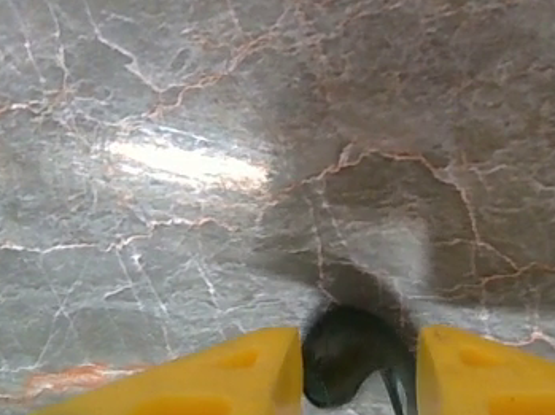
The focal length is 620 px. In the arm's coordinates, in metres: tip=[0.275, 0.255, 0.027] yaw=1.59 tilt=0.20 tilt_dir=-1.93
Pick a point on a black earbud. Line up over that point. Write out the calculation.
Black earbud: pixel (347, 353)
Where the gripper would land: (372, 304)
Gap right in the picture ≈ -0.003 m
Gap up in the picture ≈ -0.007 m
Picture right, in the arm's axes = (cos(yaw), sin(yaw)) = (cos(1.59), sin(1.59)) = (-0.019, 1.000)
Picture up, in the arm's axes = (-sin(yaw), cos(yaw)) = (-1.000, -0.019)
Move = gap right × picture right + gap up × picture up = -0.003 × (-0.019, 1.000) + (-0.007) × (-1.000, -0.019) = (0.007, -0.003) m
New position = tip + move = (0.275, 0.255) + (0.007, -0.003) = (0.282, 0.252) m
Distance to move = √(0.007² + (-0.003)²) = 0.008 m
Lined up already (within 0.02 m)? 0.008 < 0.02, so yes
